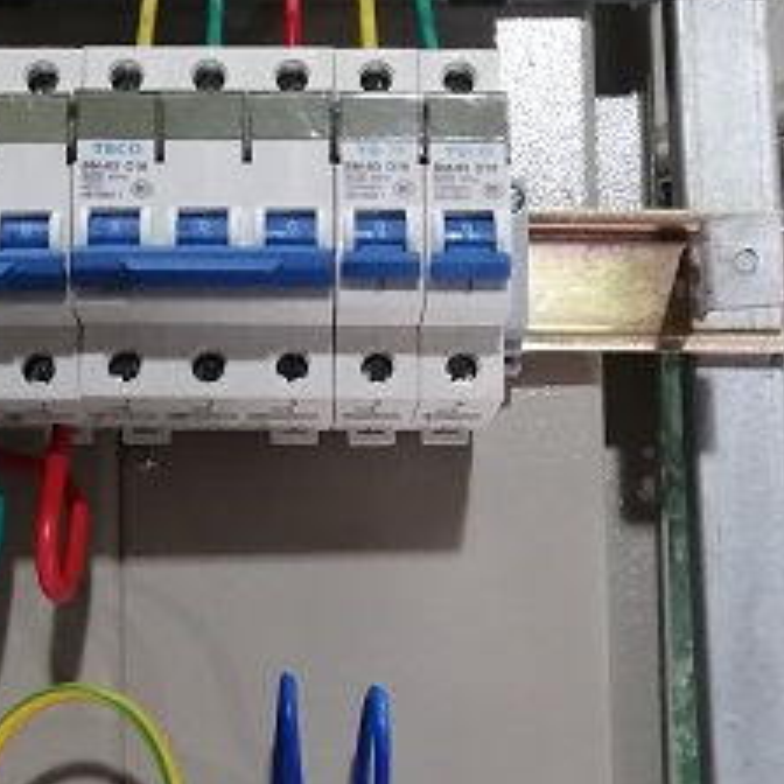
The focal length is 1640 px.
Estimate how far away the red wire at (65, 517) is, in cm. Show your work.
Endpoints: (68, 427), (57, 607)
True span ≈ 4.2 cm
Span in pixels = √((68 − 57)² + (607 − 427)²) = 180 px
Depth = focal length × true span / span in pixels = 1640 × 4.2 / 180 = 38.3 cm
